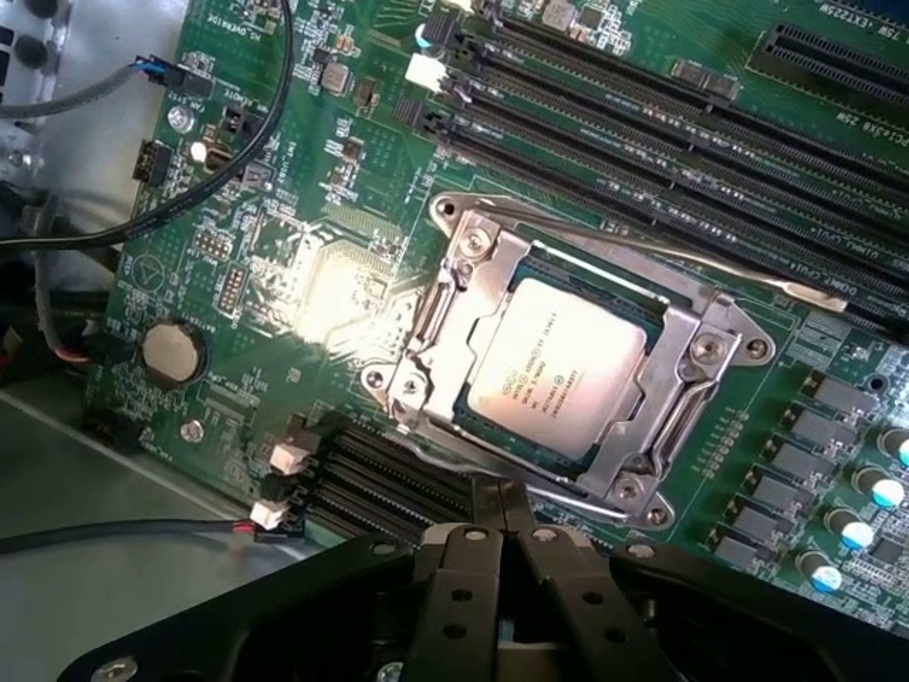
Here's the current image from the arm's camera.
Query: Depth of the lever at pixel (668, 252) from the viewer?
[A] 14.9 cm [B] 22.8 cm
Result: A
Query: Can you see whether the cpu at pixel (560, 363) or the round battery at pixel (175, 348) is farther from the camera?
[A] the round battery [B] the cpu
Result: A
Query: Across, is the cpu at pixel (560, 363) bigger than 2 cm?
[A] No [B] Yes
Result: B
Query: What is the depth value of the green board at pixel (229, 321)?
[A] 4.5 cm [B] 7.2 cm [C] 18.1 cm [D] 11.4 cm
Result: C
